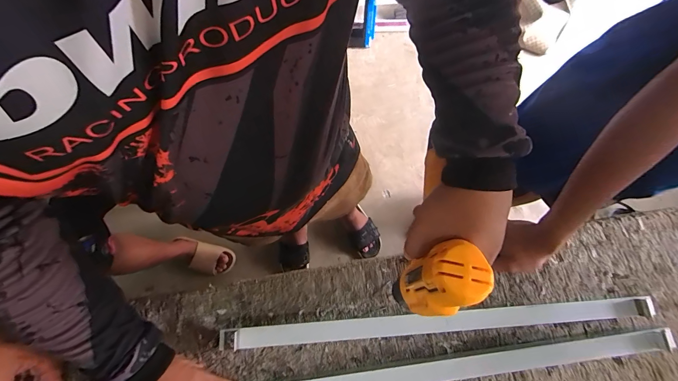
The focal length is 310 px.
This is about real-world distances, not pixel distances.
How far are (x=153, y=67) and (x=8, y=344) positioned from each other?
343 mm

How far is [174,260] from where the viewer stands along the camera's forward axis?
3.740 feet

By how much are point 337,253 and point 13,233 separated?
39.73 inches

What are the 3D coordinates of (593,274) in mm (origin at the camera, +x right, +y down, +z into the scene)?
(383, 126, 469)

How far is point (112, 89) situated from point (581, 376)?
1.984ft

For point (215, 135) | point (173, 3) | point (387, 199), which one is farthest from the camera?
point (387, 199)

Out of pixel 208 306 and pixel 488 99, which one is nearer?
pixel 488 99

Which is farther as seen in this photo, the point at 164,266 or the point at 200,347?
the point at 164,266

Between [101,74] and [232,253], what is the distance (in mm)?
1129

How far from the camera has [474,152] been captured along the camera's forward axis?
0.255 m

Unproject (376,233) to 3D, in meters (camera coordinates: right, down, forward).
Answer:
(0.150, 0.175, 1.262)

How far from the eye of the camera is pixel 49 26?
0.443 ft

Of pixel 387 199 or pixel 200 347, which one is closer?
pixel 200 347

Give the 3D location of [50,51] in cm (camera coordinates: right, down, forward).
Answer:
(-13.1, -6.3, 14.2)

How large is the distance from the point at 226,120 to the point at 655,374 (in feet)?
2.069

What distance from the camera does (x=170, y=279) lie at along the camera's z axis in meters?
1.090

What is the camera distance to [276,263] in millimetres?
1213

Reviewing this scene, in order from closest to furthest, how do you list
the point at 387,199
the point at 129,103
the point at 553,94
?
the point at 129,103
the point at 553,94
the point at 387,199

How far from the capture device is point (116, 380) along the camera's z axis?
331 mm

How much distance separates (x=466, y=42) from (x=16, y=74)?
286 millimetres

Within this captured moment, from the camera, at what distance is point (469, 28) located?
25.6 cm

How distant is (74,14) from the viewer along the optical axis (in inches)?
5.31

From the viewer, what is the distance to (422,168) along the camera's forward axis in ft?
4.498
